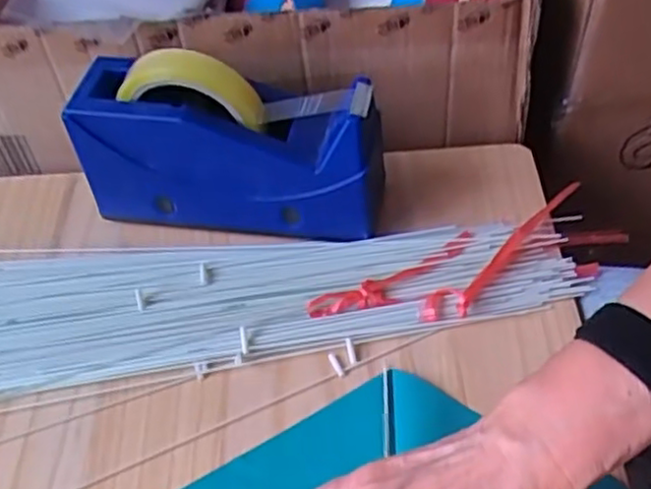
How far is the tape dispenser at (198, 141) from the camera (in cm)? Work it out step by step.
Edges: (66, 133), (383, 162)
Real size ~ 21.5 cm
Size in pixels = sqrt((383 - 66)**2 + (162 - 133)**2) = 318 px
Focal length ~ 680 px
Depth = focal length * real size / size in pixels = 680 * 21.5 / 318 = 46.0 cm
